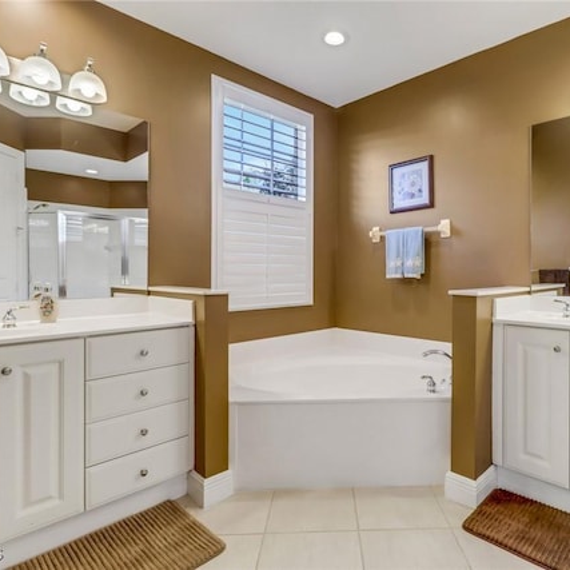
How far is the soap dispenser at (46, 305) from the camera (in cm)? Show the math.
Endpoints: (47, 283), (48, 323)
Actual size ≈ 19.5 cm
Size in pixels = sqrt((48 - 47)^2 + (323 - 283)^2) = 40 px
Focal length ≈ 390 px
Depth = focal length * actual size / size in pixels = 390 * 19.5 / 40 = 190.1 cm
